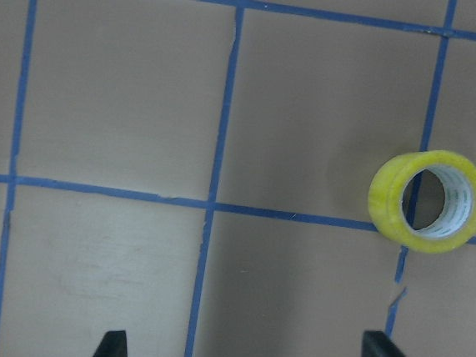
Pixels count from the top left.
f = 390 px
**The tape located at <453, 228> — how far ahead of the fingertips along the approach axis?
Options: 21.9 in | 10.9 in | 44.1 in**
10.9 in

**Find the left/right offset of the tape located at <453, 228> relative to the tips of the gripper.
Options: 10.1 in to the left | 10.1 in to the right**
10.1 in to the right

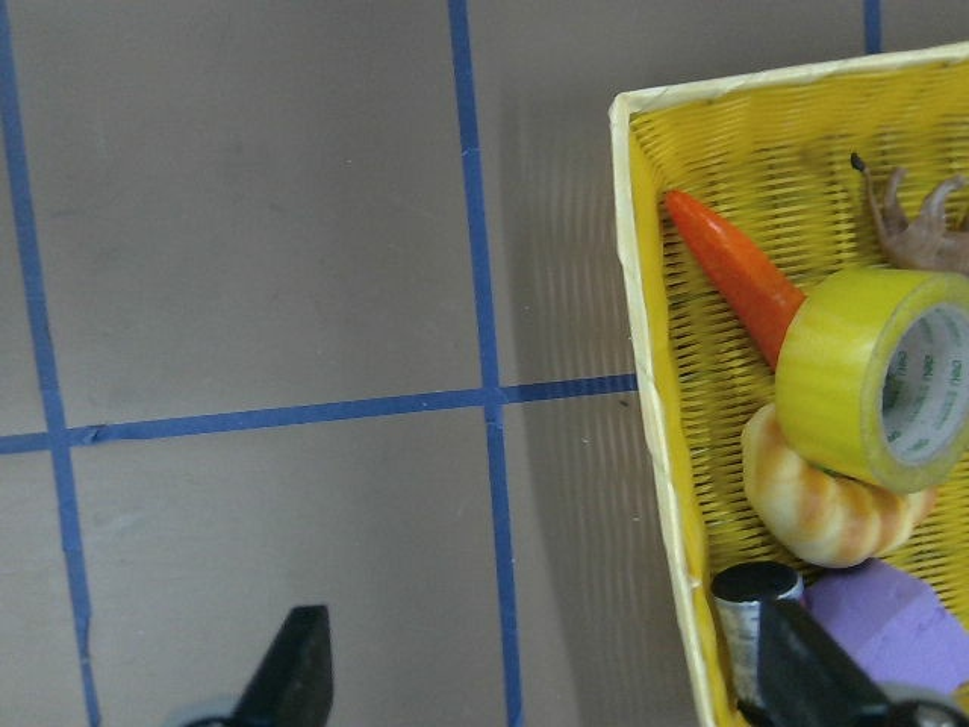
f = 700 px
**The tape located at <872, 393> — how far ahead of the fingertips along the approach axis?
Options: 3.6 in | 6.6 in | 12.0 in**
6.6 in

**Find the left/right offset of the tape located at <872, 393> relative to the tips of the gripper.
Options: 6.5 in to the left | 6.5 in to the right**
6.5 in to the right

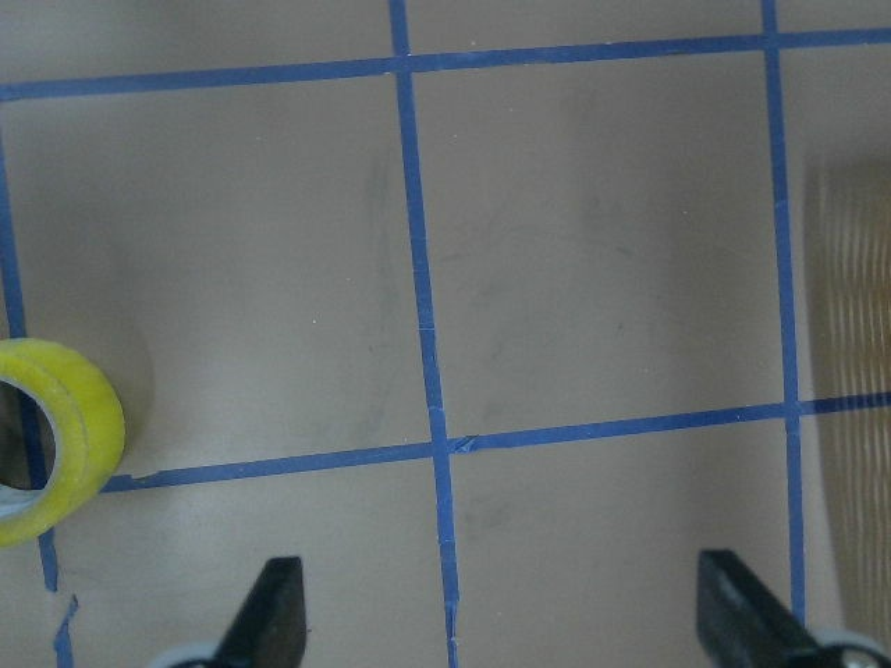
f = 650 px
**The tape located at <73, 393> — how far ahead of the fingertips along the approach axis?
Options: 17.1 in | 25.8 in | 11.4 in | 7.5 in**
7.5 in

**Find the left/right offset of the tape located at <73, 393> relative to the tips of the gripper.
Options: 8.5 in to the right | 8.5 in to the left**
8.5 in to the left

